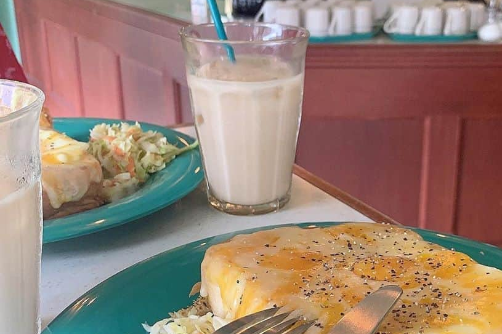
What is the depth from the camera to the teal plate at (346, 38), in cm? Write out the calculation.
Edge pixels: (309, 42), (381, 32)
Actual size parallel to the image plane: about 29.2 cm
Apparent size = sqrt((381 - 309)^2 + (42 - 32)^2) = 73 px
Focal length: about 660 px
Depth = focal length * actual size / apparent size = 660 * 29.2 / 73 = 264.0 cm
